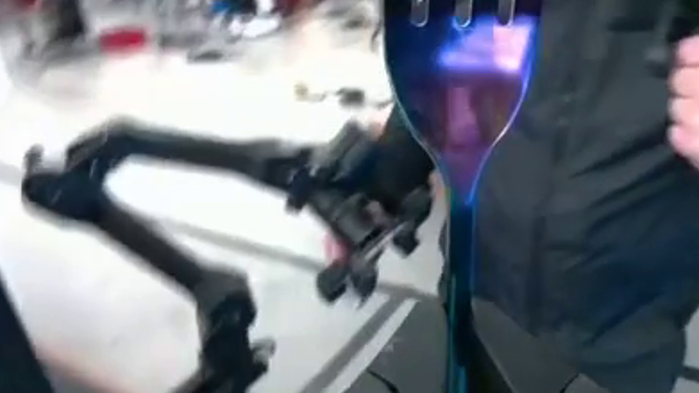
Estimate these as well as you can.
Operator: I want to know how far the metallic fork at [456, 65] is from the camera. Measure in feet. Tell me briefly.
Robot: Somewhere near 0.3 ft.
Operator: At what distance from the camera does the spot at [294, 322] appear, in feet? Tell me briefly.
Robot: 7.9 ft.
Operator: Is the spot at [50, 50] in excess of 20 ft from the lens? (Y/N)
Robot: N
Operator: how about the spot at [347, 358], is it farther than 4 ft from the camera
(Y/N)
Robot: Y
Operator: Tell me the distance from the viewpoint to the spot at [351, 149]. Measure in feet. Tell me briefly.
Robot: Maybe 2.2 ft.
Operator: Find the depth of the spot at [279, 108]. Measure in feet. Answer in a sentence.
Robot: It's about 12.0 ft away.
